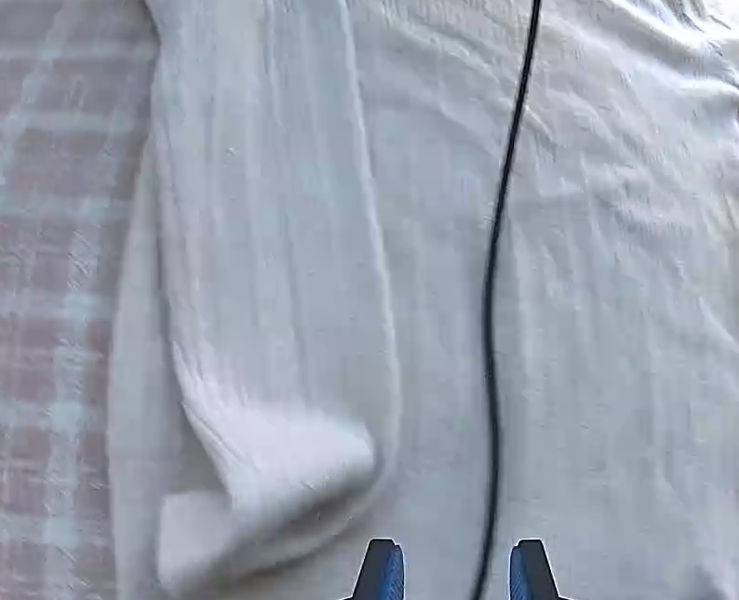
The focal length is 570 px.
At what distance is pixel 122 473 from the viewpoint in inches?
6.80

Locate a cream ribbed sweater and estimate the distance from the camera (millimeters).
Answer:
(562, 194), 258 millimeters

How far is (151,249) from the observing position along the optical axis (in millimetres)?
196

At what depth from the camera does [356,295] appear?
0.21 m

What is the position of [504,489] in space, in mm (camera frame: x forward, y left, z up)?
(214, -53, -75)

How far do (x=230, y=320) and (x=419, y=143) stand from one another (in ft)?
0.36

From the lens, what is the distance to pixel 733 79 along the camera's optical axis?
353 mm

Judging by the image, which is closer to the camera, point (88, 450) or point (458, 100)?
point (88, 450)

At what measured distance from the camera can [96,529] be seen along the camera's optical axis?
165 mm

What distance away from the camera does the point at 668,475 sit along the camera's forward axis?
0.23 metres

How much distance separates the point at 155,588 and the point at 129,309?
0.09 m

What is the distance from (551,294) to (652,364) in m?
0.07

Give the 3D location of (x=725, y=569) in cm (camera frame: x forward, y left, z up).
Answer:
(22.8, -18.1, -13.4)

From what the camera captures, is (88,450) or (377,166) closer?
(88,450)

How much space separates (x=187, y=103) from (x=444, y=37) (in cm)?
12.9

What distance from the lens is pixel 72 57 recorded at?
0.21m

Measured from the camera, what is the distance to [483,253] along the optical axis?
23.5cm

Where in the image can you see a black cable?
(493, 247)
